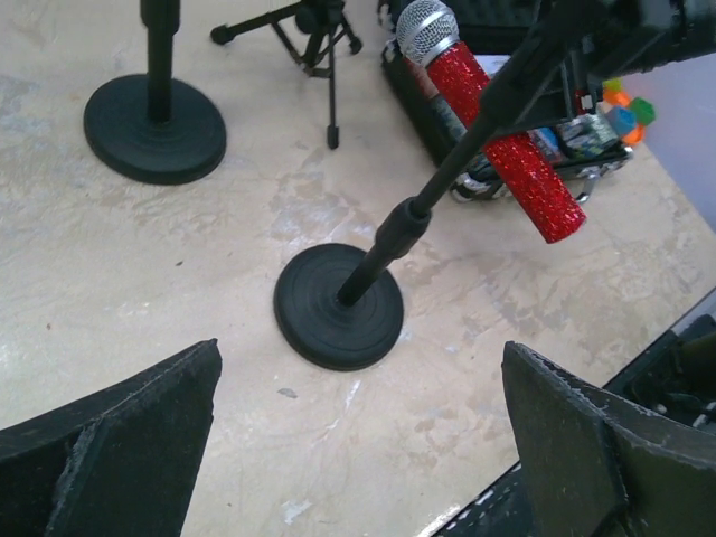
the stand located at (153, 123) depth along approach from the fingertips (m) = 0.270
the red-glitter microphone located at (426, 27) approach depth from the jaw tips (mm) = 318
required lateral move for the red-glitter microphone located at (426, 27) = right
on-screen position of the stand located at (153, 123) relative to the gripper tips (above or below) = above
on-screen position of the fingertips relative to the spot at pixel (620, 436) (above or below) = above
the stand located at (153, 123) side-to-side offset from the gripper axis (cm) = 18.1 left
